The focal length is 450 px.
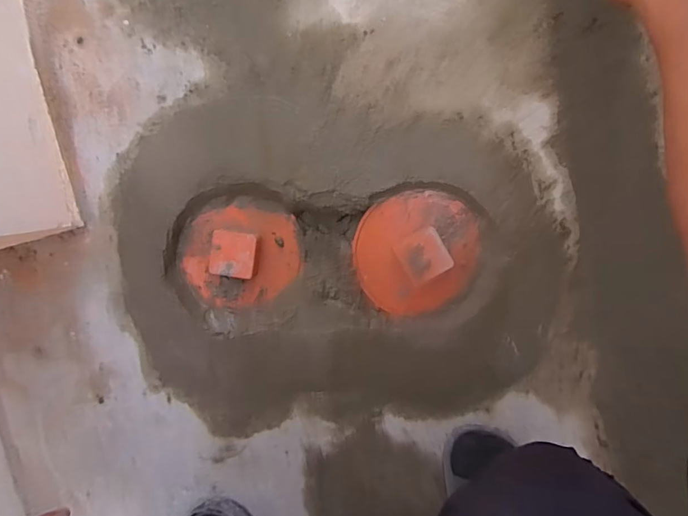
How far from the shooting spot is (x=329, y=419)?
1.982 feet

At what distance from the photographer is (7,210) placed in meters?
0.477

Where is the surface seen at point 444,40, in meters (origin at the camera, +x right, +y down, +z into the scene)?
(0.120, -0.260, 0.520)

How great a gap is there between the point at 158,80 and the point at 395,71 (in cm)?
29.4

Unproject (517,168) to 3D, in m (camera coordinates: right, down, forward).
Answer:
(0.213, -0.110, 0.540)

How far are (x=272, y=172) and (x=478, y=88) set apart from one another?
27.2cm

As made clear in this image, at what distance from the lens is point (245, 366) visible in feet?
1.960

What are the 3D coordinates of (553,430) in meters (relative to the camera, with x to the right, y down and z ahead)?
(0.275, 0.224, 0.589)

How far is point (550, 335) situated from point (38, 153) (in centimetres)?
66.0

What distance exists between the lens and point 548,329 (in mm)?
568

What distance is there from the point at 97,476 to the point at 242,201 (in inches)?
17.45

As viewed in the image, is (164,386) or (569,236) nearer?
(569,236)

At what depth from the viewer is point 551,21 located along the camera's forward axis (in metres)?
0.506

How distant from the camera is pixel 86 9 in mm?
543

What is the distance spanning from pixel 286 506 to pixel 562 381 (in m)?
0.407

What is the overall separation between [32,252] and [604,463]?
805 mm

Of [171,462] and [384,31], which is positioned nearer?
[384,31]

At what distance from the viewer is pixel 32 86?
0.538m

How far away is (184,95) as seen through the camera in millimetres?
552

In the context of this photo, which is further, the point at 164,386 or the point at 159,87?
the point at 164,386

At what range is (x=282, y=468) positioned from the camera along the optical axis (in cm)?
62.1
